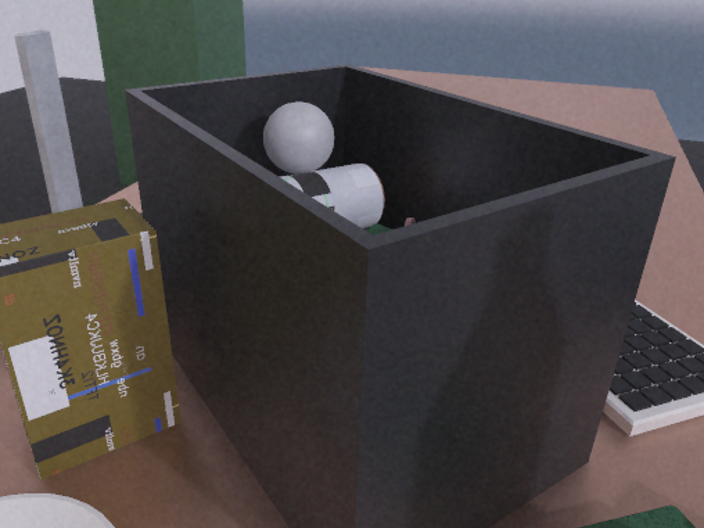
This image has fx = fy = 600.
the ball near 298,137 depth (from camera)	0.443 m
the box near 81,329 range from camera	0.365 m
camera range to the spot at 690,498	0.405 m
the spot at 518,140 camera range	0.392 m
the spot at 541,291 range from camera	0.300 m
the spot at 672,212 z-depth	0.819 m
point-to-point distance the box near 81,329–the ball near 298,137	0.200 m
